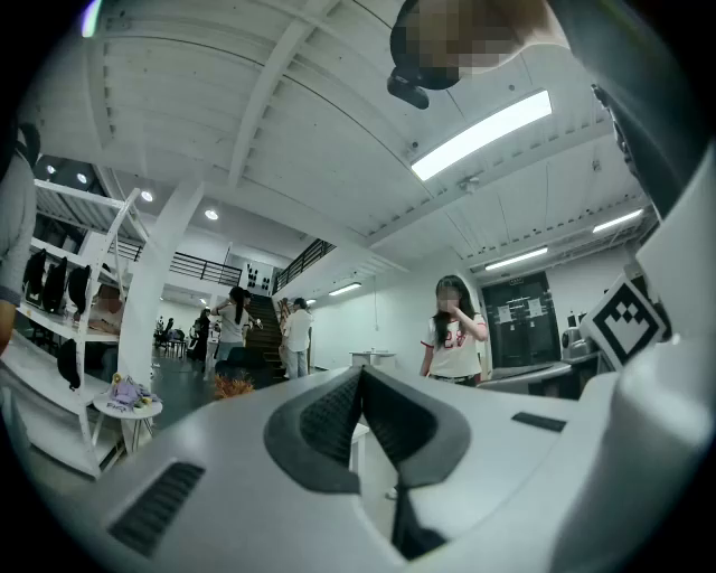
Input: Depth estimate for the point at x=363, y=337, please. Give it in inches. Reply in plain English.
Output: The camera sees the point at x=363, y=337 at a depth of 157.1 inches.
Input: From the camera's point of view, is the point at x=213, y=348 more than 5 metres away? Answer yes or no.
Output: no
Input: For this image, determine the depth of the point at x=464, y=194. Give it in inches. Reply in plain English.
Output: The point at x=464, y=194 sits 59.9 inches from the camera.
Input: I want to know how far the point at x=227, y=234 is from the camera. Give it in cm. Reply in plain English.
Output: The z-distance from the camera to the point at x=227, y=234 is 541.4 centimetres.
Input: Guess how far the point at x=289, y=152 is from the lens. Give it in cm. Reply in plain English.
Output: In camera coordinates, the point at x=289, y=152 has a depth of 128.7 centimetres.
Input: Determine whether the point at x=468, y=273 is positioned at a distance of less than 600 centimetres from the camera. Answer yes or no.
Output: yes
